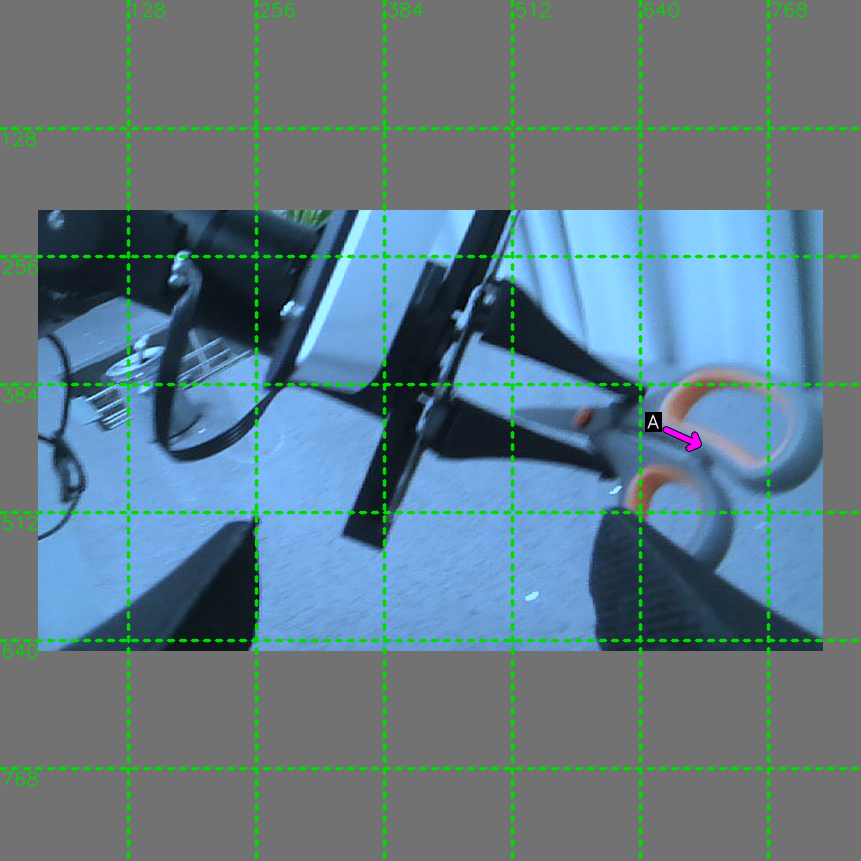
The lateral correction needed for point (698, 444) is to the right.
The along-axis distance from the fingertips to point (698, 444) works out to 0.107 m.
